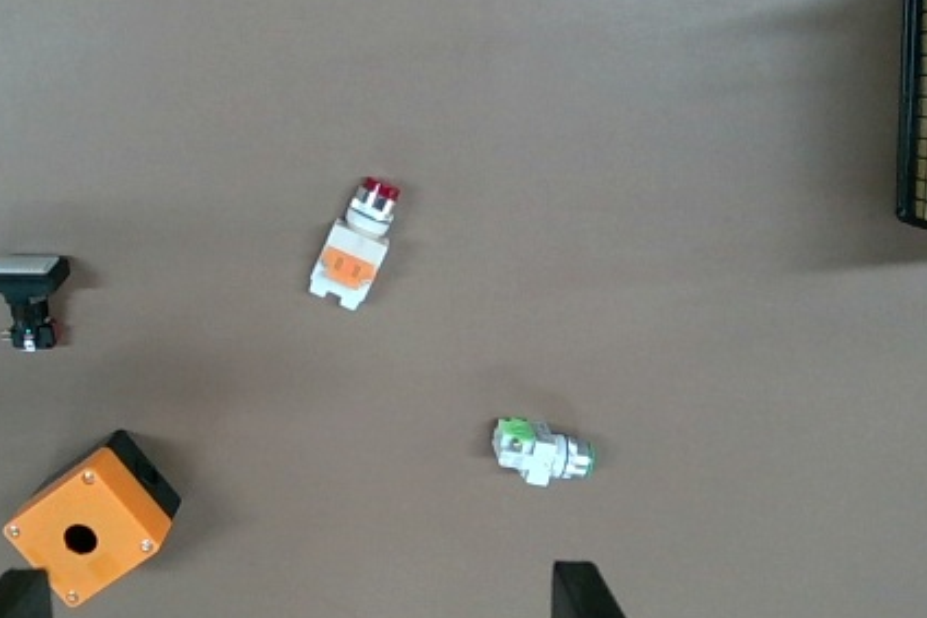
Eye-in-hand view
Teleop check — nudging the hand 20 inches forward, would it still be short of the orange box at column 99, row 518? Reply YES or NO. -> NO
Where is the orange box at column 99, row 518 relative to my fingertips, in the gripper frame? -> 153 millimeters to the left; 127 millimeters down; 351 millimeters forward
